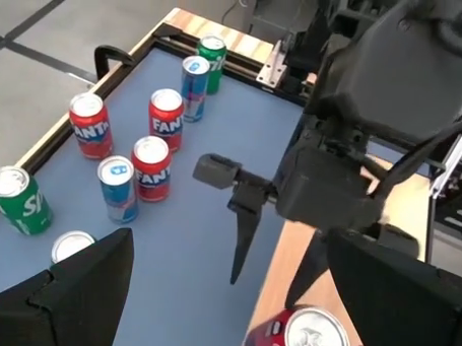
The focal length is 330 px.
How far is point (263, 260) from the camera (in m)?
0.598
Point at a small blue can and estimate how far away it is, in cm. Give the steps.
Location: (114, 167)
Edge pixels: (102, 193), (134, 185)
Size in pixels = √((134 − 102)² + (193 − 185)²) = 33 px
Real size ≈ 5.1 cm
Distance from the camera = focal length × real size / size in pixels = 330 × 5.1 / 33 = 51.0 cm
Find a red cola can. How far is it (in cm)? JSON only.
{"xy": [302, 338], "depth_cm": 28.3}
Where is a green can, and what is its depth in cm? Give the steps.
Location: (17, 198)
Edge pixels: (4, 215), (37, 184)
Size in pixels = √((37 − 4)² + (215 − 184)²) = 45 px
Real size ≈ 6.8 cm
Distance from the camera = focal length × real size / size in pixels = 330 × 6.8 / 45 = 49.9 cm
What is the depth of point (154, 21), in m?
2.207
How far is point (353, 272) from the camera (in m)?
0.090
